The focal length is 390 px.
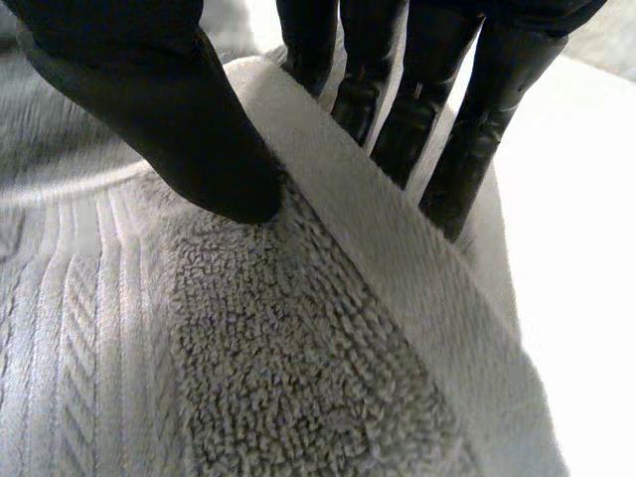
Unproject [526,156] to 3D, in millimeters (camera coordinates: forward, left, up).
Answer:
(389, -212, 79)

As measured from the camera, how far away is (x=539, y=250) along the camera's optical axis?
12.75 inches

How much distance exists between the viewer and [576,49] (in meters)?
0.53

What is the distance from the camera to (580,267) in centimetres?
31.8

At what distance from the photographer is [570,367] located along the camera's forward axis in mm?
269

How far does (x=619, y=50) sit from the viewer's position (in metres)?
0.50

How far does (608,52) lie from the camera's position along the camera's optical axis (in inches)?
20.03

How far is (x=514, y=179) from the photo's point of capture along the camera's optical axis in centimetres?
36.9

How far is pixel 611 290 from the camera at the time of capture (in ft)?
1.01

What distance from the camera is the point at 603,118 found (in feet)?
1.46
